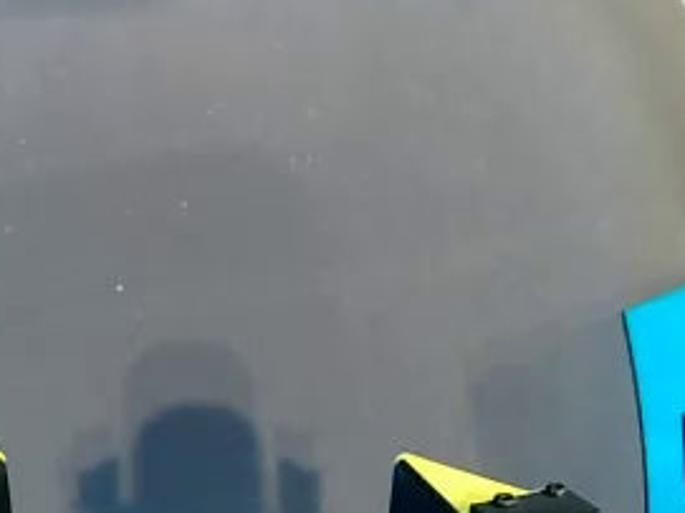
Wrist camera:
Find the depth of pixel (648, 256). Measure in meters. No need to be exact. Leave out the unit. 0.38
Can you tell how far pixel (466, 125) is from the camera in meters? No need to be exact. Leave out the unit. 0.35
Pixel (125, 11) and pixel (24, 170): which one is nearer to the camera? pixel (24, 170)
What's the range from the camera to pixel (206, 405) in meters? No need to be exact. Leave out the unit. 0.27
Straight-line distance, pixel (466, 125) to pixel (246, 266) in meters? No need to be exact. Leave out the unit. 0.18
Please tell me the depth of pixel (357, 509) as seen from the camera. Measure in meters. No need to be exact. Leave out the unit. 0.27
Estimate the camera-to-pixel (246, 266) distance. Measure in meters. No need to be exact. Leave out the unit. 0.29
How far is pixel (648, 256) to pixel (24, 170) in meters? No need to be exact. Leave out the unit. 0.45
